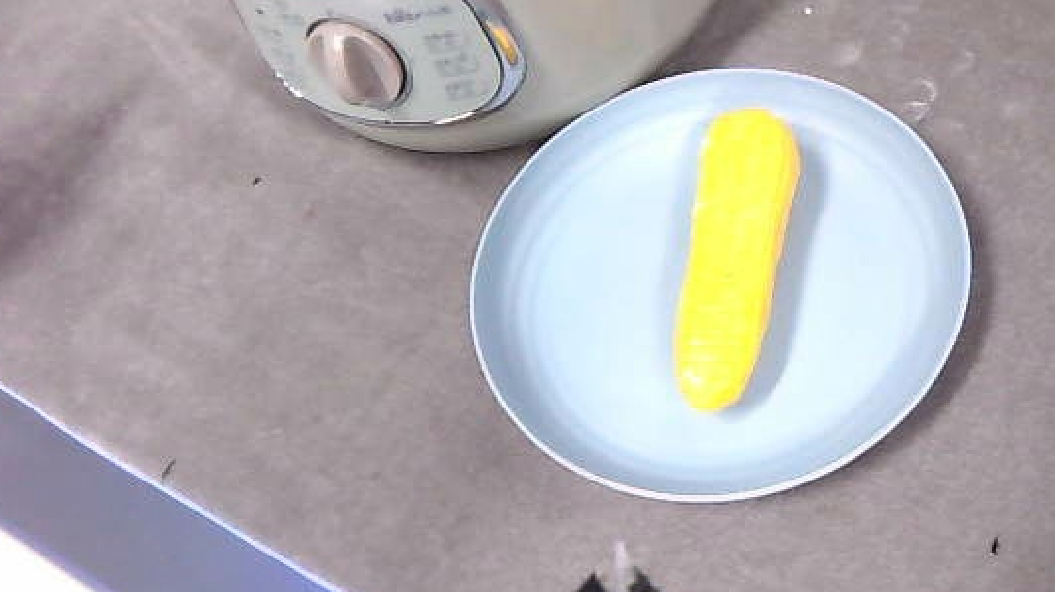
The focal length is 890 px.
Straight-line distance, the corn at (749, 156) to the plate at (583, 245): 0.085 metres.
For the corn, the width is 0.034 metres.
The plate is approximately 0.200 metres in width.
